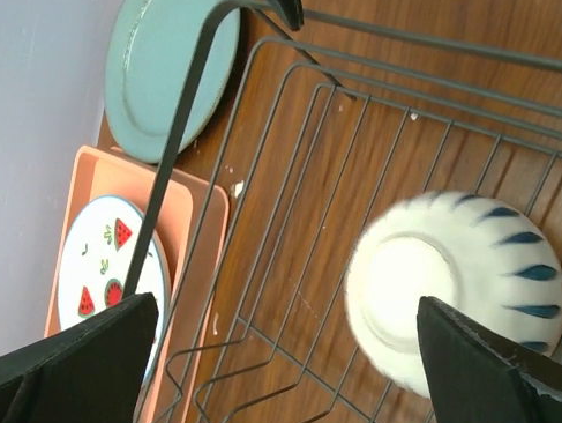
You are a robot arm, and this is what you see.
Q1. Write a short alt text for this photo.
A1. A gripper's two dark fingers reach over a wire rack on a wooden surface, with dishes in and around it.

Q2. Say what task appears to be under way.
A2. The gripper seems to be putting a dish into a wire rack or taking one out of it.

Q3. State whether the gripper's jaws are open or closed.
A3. The gripper's jaws are open.

Q4. In this picture, how far from the camera is the flat pink tray at (193, 215) in cm?
A4. about 38.7 centimeters

